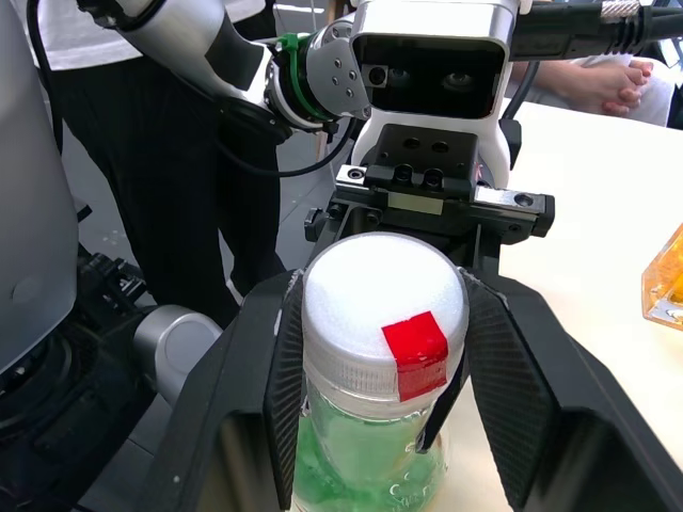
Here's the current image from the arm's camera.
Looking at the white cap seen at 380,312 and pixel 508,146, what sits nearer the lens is the white cap seen at 380,312.
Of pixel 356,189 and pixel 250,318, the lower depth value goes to pixel 250,318.
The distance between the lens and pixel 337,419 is 0.103 m.
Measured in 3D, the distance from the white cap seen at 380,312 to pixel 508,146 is 0.120 m.
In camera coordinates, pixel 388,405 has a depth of 0.086 m.
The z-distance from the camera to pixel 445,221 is 0.142 m.
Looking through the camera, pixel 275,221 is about 0.883 m away.
